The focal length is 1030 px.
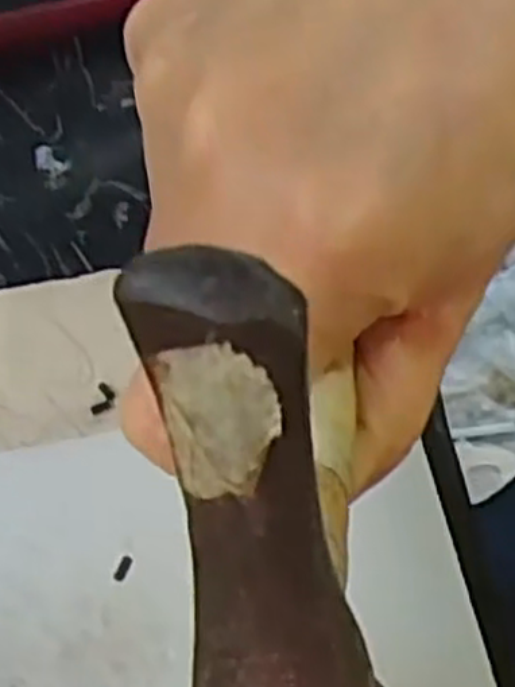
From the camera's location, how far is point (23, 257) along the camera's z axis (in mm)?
335

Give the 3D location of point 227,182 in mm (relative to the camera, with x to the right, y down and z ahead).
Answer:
(-4, -23, 149)

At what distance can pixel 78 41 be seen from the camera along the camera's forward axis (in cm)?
39.2

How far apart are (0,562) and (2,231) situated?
14.4 centimetres

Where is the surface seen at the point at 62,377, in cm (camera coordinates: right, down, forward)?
(-5.4, 1.0, 28.4)

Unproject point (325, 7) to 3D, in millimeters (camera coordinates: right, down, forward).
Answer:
(10, -52, 160)

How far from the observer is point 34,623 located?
0.739 feet

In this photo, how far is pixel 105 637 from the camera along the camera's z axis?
22.2 cm

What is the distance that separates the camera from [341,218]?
145mm

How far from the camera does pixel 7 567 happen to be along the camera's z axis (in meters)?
0.232

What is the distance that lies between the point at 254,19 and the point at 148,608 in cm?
12.8

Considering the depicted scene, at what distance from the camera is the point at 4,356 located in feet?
0.950

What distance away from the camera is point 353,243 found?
14.5 centimetres

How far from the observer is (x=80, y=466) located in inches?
9.58
